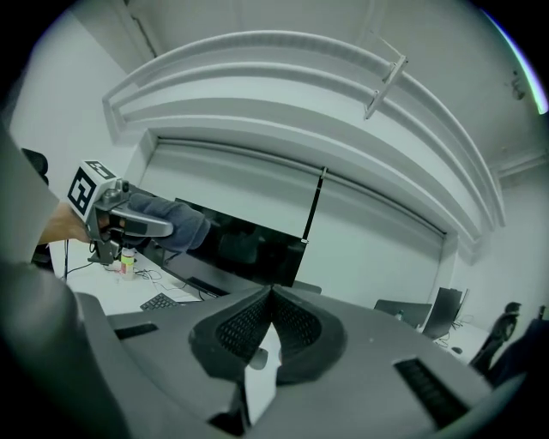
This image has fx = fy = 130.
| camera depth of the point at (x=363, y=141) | 72cm |
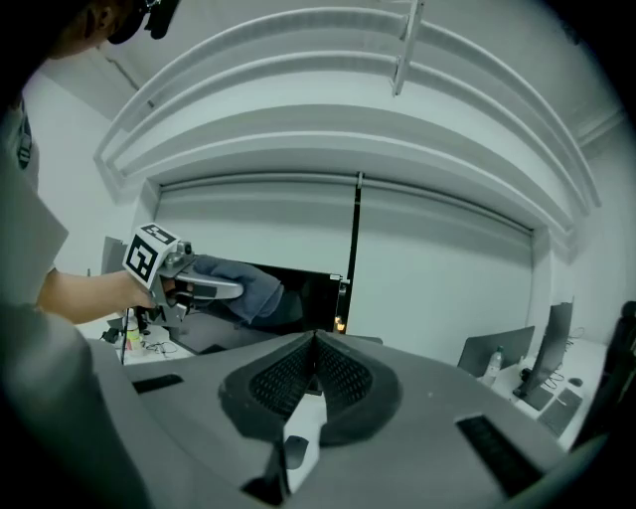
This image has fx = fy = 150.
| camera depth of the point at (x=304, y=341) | 10cm |
